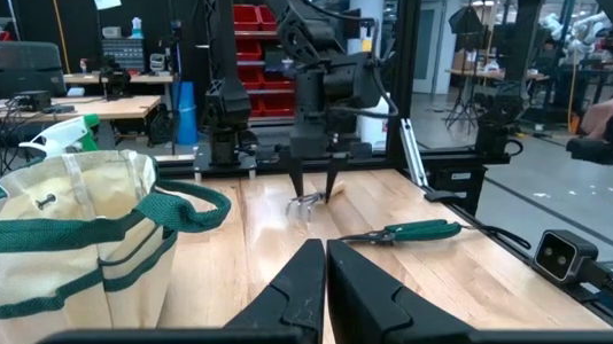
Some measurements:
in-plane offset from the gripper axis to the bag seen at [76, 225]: Left 0.139 meters, then down 0.036 meters.
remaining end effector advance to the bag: 0.103 meters.
